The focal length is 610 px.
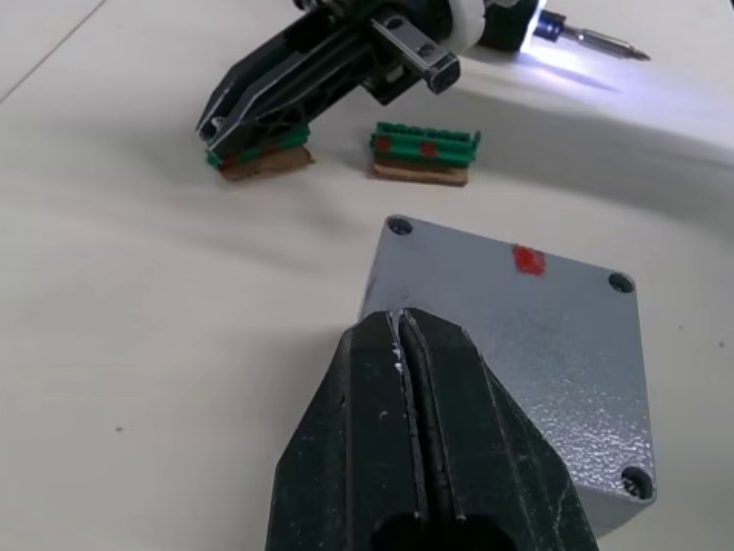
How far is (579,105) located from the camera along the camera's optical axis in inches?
12.71

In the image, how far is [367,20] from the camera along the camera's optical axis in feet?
0.717

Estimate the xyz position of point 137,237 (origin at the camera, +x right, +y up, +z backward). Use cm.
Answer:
(-8.2, 1.3, -21.5)

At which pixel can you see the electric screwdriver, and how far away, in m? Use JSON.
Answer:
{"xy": [525, 30], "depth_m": 0.331}

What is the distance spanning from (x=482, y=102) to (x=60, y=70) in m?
0.200

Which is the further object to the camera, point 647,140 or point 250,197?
point 647,140

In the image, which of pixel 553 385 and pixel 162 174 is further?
pixel 162 174

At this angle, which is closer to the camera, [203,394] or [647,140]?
[203,394]

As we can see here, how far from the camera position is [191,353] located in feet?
0.617

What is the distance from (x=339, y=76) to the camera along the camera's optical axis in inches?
8.98

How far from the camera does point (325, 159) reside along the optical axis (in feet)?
0.843

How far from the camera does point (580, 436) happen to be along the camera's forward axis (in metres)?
0.139

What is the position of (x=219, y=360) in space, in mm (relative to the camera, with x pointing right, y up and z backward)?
(-46, -27, -188)

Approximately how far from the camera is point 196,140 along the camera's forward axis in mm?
249

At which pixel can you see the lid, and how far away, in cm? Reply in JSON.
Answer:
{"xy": [519, 330], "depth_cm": 15.6}

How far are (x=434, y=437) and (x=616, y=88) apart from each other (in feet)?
1.073

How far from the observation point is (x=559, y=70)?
0.342 meters

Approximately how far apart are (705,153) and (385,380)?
1.003 ft

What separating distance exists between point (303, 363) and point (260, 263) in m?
0.044
